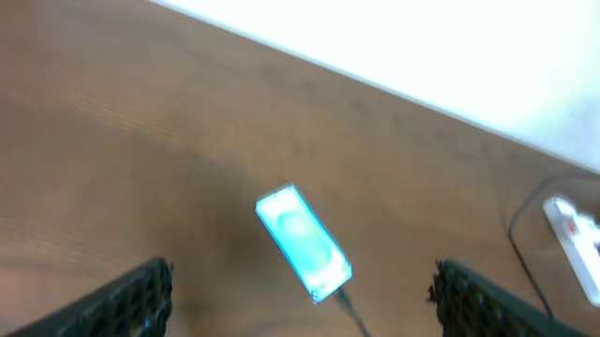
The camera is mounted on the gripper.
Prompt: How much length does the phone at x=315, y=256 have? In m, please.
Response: The physical length of the phone at x=315, y=256 comes to roughly 0.150 meters.

